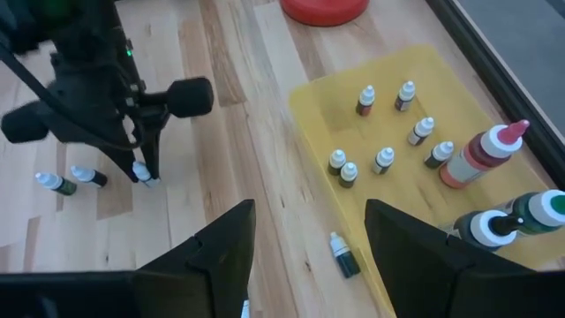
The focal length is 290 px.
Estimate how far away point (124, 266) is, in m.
0.326
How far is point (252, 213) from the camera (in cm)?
9.7
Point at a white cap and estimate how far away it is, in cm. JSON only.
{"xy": [491, 239], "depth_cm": 21.8}
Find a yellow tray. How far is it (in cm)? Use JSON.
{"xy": [334, 128], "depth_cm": 37.6}
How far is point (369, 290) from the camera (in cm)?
29.8
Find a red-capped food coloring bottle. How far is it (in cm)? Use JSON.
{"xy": [489, 149], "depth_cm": 25.4}
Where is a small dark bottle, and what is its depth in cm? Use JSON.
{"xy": [348, 264], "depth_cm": 29.4}
